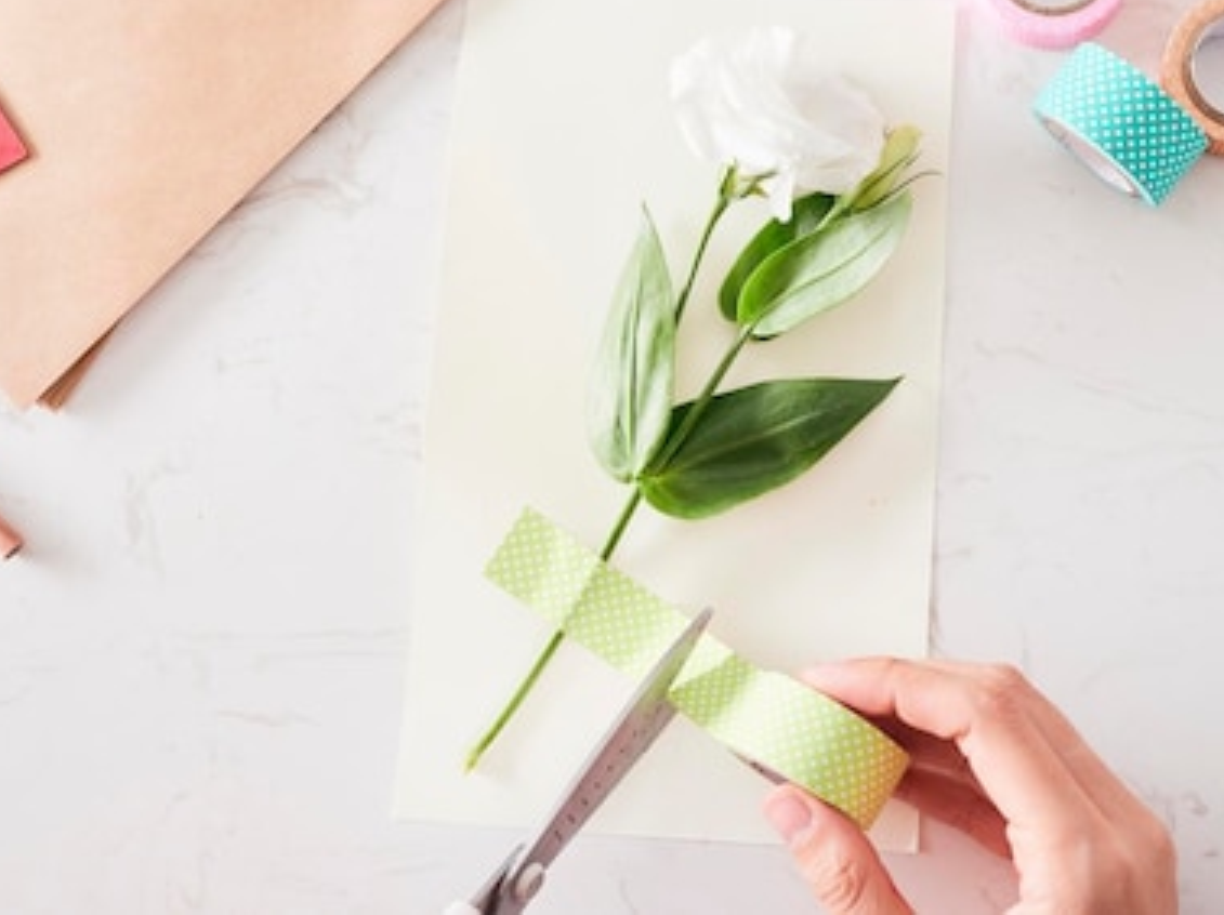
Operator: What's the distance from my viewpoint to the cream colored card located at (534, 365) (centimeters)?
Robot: 63.8 centimeters
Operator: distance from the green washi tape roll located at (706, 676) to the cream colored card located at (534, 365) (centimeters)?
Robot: 9.1 centimeters
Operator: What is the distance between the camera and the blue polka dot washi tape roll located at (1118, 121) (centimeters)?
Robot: 60.3 centimeters
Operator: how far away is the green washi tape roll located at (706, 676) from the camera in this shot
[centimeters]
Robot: 60.2 centimeters
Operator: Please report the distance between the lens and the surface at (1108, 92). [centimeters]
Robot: 60.4 centimeters
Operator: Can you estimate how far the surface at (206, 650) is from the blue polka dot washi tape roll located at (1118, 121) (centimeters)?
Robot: 25.7 centimeters
